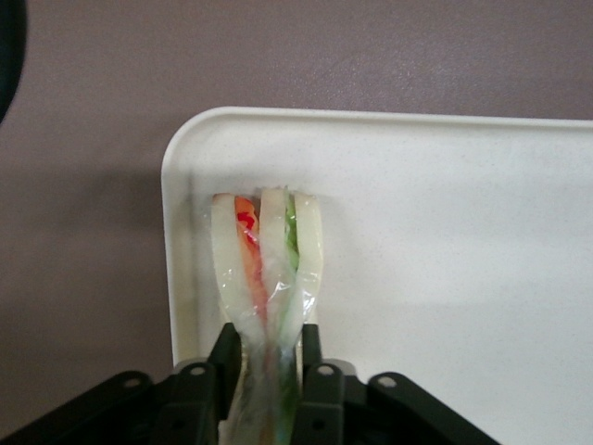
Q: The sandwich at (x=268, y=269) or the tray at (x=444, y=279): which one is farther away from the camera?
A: the tray
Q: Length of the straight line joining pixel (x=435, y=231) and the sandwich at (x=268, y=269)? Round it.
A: Roughly 10 centimeters.
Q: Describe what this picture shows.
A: A black gripper is holding a plastic-wrapped sandwich over a white tray on a brownish surface.
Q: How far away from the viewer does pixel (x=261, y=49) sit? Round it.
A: I'd say 17 centimeters.
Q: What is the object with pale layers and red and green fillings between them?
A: It is a sandwich wrapped in clear plastic.
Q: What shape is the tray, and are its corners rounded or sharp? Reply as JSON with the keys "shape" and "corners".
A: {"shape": "rectangular", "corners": "rounded"}
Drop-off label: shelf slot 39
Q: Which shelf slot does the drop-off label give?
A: The label gives shelf slot 39.
